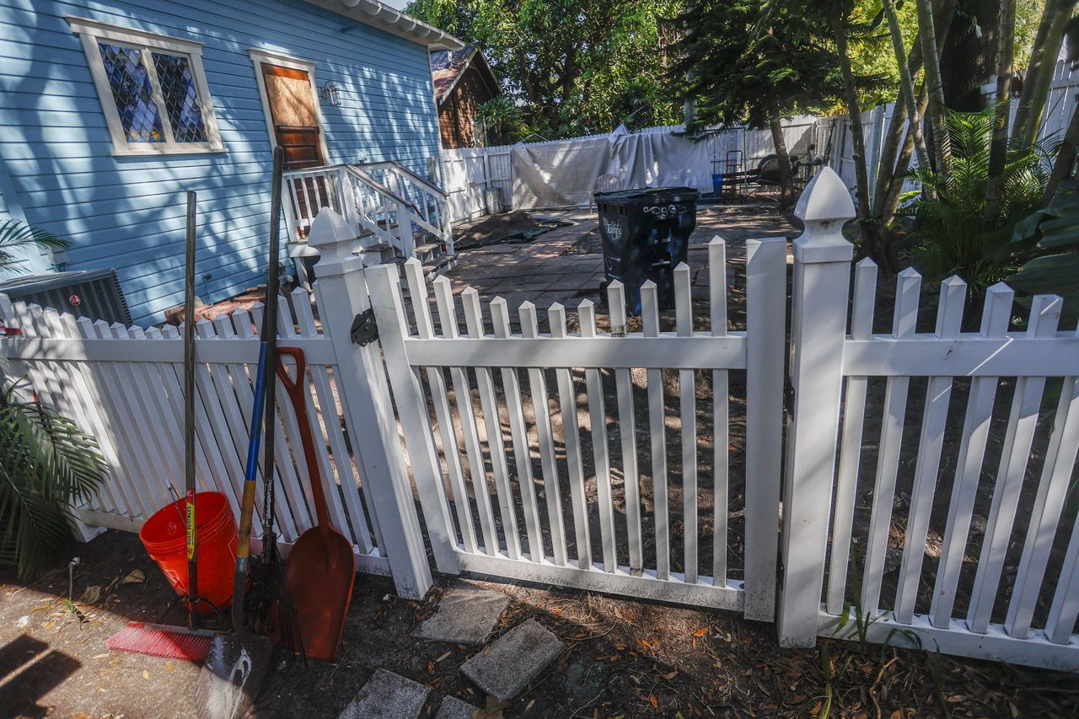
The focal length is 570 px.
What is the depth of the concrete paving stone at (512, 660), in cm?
198.4
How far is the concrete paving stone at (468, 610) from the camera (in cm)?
223.2
